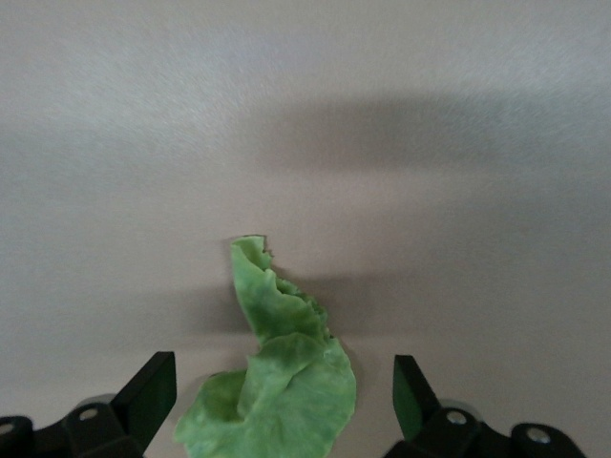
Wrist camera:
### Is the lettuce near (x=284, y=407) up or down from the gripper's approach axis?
It's down.

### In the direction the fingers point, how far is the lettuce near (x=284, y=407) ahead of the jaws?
That'd be 40 millimetres.

